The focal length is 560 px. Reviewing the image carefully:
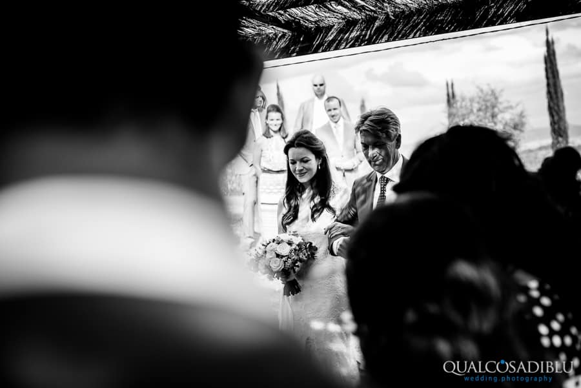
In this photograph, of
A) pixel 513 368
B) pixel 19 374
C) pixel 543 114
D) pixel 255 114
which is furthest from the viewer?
pixel 255 114

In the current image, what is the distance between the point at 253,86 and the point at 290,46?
243 inches

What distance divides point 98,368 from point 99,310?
0.03 m

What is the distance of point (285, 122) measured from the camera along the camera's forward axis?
634cm

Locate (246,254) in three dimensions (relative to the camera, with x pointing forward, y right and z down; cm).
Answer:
(584, -46, 63)

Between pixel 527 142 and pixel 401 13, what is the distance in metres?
1.87

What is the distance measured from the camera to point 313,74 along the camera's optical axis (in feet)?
20.8

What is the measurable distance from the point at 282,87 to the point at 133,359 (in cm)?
625

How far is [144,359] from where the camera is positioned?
338 mm

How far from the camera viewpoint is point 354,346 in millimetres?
5594

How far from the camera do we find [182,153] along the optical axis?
1.38ft

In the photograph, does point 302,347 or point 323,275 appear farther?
point 323,275

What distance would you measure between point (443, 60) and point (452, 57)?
100 millimetres

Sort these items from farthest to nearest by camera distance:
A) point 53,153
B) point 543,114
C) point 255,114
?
point 255,114, point 543,114, point 53,153

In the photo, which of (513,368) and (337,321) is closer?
(513,368)

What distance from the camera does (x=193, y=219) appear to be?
40cm

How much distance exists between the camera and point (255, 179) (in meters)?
6.38

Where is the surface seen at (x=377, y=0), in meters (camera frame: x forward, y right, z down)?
(5.84, 0.91, -2.03)

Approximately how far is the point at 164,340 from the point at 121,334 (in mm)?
26

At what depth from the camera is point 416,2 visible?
19.0ft

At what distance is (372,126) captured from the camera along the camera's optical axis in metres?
5.87

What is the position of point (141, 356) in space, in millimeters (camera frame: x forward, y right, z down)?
(338, -91, 99)

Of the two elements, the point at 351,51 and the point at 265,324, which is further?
the point at 351,51
